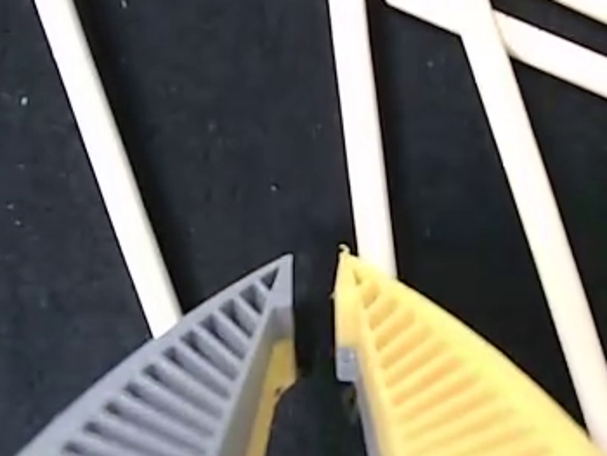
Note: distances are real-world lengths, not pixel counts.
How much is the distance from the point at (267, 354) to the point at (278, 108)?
Approximately 4.3 centimetres.
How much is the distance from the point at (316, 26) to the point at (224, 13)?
Approximately 1.6 centimetres.
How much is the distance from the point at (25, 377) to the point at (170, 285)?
Approximately 3.1 centimetres.
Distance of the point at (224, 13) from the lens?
13.0 centimetres or so.
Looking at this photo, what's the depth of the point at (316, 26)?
Close to 12.8 centimetres.
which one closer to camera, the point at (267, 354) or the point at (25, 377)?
The point at (267, 354) is closest.
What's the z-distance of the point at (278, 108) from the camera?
Its depth is about 13.0 centimetres.
